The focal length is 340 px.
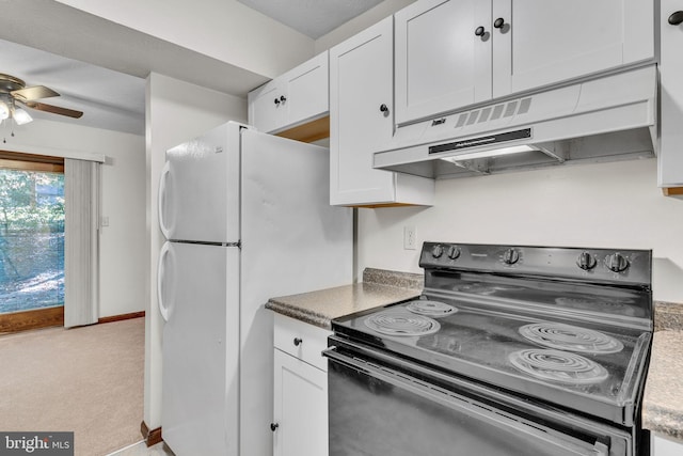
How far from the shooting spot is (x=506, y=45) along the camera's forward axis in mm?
1183

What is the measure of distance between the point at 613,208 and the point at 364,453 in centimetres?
122

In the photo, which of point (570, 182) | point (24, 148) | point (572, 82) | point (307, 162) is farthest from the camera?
point (24, 148)

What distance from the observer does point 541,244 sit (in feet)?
4.63

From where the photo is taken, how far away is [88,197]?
4.42 meters

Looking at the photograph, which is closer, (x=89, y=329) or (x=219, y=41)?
(x=219, y=41)

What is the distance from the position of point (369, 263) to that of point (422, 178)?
63 centimetres

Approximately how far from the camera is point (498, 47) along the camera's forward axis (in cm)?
120

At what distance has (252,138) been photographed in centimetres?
158

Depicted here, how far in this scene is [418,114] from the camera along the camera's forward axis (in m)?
1.41

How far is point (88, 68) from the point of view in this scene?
9.14 feet

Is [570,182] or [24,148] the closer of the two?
[570,182]

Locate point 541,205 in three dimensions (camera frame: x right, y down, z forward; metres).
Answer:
(0.83, -0.09, 1.42)

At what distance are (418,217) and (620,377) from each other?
117 cm

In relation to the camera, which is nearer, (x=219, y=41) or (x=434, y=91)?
(x=434, y=91)

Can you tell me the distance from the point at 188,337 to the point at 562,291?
5.63ft

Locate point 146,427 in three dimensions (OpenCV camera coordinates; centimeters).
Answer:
(-117, 120, 207)

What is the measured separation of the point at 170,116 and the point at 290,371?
1696 mm

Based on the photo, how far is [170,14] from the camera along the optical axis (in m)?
1.76

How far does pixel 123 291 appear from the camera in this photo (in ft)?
15.6

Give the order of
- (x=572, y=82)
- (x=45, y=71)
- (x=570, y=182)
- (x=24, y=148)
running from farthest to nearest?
(x=24, y=148)
(x=45, y=71)
(x=570, y=182)
(x=572, y=82)

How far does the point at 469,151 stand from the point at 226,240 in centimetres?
106

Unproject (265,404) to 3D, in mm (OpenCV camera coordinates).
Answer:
(-363, 838, 1635)
